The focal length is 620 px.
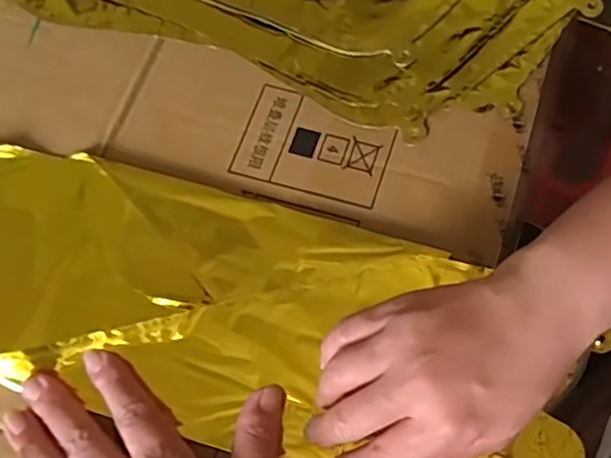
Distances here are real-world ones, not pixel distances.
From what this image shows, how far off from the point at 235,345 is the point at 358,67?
0.629ft

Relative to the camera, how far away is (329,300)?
0.349 m

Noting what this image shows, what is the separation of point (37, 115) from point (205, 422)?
0.223 metres

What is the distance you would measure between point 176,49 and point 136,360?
0.203m

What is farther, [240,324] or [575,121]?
[575,121]

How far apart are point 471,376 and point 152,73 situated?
11.35 inches

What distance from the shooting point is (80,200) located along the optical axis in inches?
15.69

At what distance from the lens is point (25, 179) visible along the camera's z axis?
0.409 meters

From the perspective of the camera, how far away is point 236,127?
1.343 ft

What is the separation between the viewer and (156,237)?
1.251 feet

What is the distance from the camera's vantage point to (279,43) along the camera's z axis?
16.84 inches

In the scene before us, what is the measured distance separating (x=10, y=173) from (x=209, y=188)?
0.114 metres

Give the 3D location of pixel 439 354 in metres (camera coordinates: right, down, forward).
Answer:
(0.059, 0.055, 0.262)

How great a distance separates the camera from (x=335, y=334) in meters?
0.301

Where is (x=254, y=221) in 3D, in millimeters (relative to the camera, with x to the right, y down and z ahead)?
(-26, -3, 376)

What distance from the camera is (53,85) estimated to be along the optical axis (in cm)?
44.5

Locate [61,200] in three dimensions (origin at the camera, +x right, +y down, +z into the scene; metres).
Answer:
(-0.135, -0.014, 0.401)

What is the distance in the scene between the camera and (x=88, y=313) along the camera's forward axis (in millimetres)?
374

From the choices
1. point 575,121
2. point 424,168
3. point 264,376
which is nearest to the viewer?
point 264,376

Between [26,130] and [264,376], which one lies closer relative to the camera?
[264,376]

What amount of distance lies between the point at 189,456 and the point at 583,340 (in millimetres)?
200

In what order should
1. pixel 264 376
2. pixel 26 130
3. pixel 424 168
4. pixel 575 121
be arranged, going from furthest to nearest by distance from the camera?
pixel 575 121 > pixel 26 130 > pixel 424 168 > pixel 264 376
